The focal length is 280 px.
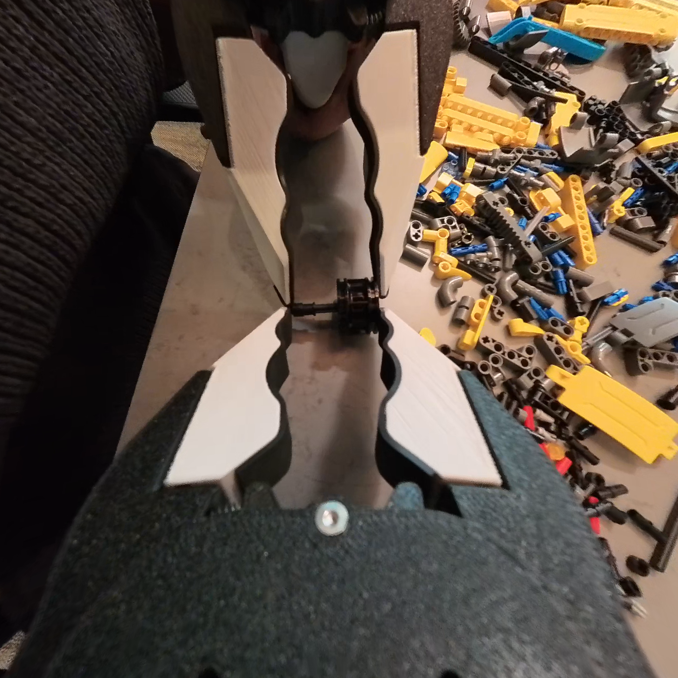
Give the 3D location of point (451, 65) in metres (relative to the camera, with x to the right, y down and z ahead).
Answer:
(0.095, -0.231, 0.240)

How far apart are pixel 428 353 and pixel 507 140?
0.208 metres

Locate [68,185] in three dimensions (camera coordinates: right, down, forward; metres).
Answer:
(-0.111, -0.063, 0.117)

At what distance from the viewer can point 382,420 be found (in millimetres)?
77

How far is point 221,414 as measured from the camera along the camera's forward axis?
7.8cm

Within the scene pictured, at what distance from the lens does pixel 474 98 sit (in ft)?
0.752

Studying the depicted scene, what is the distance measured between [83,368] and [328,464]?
141 mm

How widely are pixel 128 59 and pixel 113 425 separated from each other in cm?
19.0

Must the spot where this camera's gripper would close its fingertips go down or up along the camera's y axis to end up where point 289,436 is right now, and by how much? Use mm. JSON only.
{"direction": "down", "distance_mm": 42}

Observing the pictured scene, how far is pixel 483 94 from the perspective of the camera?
23.1cm

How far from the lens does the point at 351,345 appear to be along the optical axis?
0.162 meters

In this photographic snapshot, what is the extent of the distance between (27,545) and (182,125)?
55.22 inches

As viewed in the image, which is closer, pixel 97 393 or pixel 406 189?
pixel 406 189

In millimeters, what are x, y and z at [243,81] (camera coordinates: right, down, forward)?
(-36, -97, 106)

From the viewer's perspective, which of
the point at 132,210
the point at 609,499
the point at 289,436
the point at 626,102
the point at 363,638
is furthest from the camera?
the point at 626,102

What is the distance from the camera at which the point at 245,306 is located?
6.51 inches

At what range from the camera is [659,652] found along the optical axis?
12.7cm

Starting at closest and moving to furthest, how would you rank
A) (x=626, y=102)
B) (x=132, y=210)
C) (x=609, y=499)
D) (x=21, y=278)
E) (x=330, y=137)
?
(x=21, y=278), (x=609, y=499), (x=132, y=210), (x=330, y=137), (x=626, y=102)

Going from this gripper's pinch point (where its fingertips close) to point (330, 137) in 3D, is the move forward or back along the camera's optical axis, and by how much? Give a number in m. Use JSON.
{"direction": "forward", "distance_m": 0.055}

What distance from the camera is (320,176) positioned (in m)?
0.197

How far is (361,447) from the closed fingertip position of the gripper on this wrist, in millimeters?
72

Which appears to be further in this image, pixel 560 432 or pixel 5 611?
pixel 5 611

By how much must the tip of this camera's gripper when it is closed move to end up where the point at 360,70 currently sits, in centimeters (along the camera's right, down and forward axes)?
(0.8, -8.8, -4.4)

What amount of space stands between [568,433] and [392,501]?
14.1 centimetres

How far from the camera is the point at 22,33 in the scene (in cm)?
9.9

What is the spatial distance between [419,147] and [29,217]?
0.153 meters

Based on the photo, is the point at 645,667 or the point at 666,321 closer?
the point at 645,667
